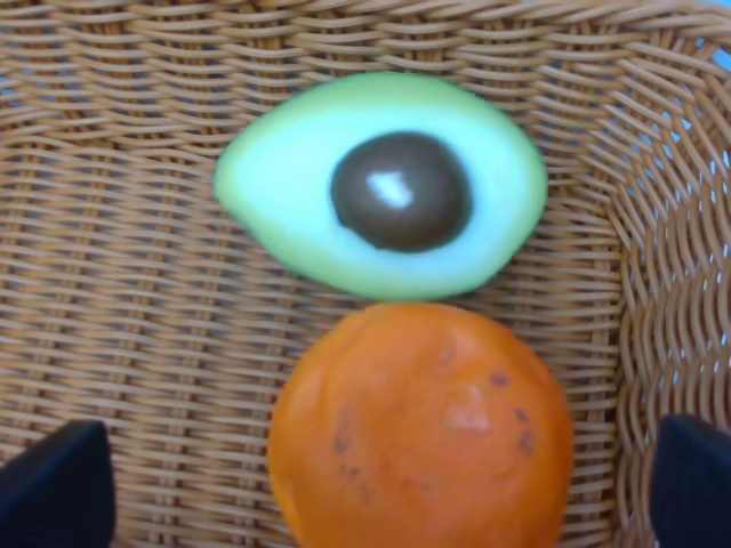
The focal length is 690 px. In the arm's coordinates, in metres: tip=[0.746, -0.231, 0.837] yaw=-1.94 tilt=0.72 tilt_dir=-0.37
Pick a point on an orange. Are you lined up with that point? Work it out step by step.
Orange: at (423, 428)
Where the gripper would land, going straight down: (386, 468)
Gap right in the picture ≈ 0.009 m
Gap up in the picture ≈ 0.008 m
Picture right, in the arm's axes = (cos(yaw), sin(yaw)) = (cos(-1.94), sin(-1.94)) = (-0.361, -0.933)
Picture up, in the arm's axes = (-sin(yaw), cos(yaw)) = (0.933, -0.361)
Move = gap right · picture right + gap up · picture up = 0.009 · (-0.361, -0.933) + 0.008 · (0.933, -0.361) = (0.004, -0.011) m
Goal = tip + move = (0.746, -0.231) + (0.004, -0.011) = (0.750, -0.242) m
Length of the move = √(0.004² + (-0.011)²) = 0.012 m
Lined up (within 0.02 m)? 0.012 < 0.02, so yes
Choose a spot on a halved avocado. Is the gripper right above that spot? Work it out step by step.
Halved avocado: at (383, 184)
Where the gripper would land, going straight down: (386, 468)
Gap right in the picture ≈ 0.001 m
Gap up in the picture ≈ 0.070 m
Picture right, in the arm's axes = (cos(yaw), sin(yaw)) = (cos(-1.94), sin(-1.94)) = (-0.361, -0.933)
Picture up, in the arm's axes = (-sin(yaw), cos(yaw)) = (0.933, -0.361)
Move = gap right · picture right + gap up · picture up = 0.001 · (-0.361, -0.933) + 0.070 · (0.933, -0.361) = (0.065, -0.026) m
Goal = tip + move = (0.746, -0.231) + (0.065, -0.026) = (0.811, -0.257) m
Length of the move = √(0.065² + (-0.026)²) = 0.070 m
Lined up (within 0.02 m)? 0.070 ≥ 0.02, so no
